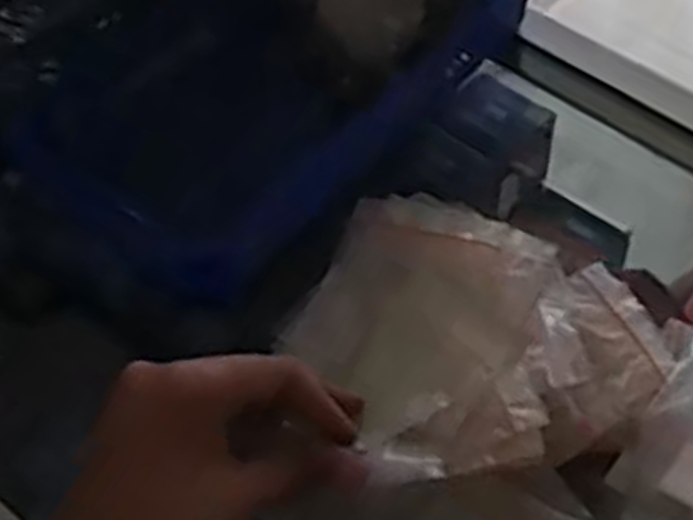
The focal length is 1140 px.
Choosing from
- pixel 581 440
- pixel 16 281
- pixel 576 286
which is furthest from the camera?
pixel 16 281

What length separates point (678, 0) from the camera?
2702mm

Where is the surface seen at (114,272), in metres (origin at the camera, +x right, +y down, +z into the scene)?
(-0.117, 0.007, 0.584)

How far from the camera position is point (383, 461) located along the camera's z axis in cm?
41.7

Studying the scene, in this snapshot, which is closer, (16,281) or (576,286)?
(576,286)

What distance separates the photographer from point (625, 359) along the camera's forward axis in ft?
1.468

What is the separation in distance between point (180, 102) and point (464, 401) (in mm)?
249

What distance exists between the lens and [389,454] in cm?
41.8

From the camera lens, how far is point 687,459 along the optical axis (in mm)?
427

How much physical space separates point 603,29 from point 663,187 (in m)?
1.859

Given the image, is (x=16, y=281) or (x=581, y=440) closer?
(x=581, y=440)

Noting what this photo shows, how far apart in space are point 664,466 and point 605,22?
247.2 cm

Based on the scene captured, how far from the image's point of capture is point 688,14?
2703mm

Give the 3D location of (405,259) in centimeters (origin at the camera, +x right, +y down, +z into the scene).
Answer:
(2.4, 0.0, 47.1)

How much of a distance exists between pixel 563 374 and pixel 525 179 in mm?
261

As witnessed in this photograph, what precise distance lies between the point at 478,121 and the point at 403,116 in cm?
11.9

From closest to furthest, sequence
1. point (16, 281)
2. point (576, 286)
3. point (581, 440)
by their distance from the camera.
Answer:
point (581, 440) < point (576, 286) < point (16, 281)

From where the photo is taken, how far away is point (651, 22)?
8.978 ft

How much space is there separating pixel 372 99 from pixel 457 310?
128mm

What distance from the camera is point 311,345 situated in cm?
47.2

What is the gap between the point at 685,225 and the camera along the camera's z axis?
990mm

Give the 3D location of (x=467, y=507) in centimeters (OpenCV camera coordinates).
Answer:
(4.5, 9.1, 41.9)

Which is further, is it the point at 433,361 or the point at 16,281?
the point at 16,281
